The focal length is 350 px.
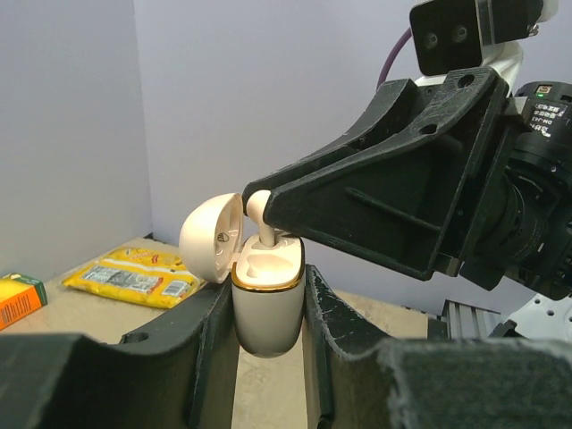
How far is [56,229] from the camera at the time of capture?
0.674 meters

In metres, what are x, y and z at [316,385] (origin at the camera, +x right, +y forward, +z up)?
(0.005, 0.068, -0.033)

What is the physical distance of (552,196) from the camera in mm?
217

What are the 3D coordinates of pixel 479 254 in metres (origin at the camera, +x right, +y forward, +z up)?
(0.112, 0.207, -0.022)

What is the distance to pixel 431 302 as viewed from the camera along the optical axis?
0.708 metres

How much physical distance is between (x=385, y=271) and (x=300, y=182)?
2.059ft

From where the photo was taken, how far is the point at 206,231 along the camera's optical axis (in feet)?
0.342

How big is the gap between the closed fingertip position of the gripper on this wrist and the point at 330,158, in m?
0.061

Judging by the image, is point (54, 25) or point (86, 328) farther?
point (54, 25)

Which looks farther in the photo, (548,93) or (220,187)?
(220,187)

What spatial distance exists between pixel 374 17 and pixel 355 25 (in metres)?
0.033

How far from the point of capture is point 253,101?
0.710 meters

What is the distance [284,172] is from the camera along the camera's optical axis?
0.158m

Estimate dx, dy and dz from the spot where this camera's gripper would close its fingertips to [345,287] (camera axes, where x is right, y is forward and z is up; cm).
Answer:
(12.5, 61.1, -12.8)

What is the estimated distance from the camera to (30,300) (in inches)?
22.65

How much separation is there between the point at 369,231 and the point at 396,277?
60.7 centimetres

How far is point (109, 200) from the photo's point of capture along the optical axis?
779mm

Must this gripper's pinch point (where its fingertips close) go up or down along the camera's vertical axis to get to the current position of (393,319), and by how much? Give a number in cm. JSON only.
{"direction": "down", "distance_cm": 16.3}

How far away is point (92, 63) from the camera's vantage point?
26.72 inches

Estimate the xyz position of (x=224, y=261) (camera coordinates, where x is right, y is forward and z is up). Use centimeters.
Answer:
(-2.2, 11.6, -1.5)

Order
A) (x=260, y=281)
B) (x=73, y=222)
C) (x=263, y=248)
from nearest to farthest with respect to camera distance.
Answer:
1. (x=260, y=281)
2. (x=263, y=248)
3. (x=73, y=222)

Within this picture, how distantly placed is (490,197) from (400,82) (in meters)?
0.079

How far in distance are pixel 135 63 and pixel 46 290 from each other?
1.678 ft

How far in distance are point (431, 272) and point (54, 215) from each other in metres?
0.728

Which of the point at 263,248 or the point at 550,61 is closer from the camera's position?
the point at 263,248

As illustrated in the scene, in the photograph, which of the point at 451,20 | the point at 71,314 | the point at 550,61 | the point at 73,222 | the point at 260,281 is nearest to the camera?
the point at 260,281

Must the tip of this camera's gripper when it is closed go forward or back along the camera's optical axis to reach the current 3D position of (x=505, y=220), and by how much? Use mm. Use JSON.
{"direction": "forward", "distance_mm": 46}
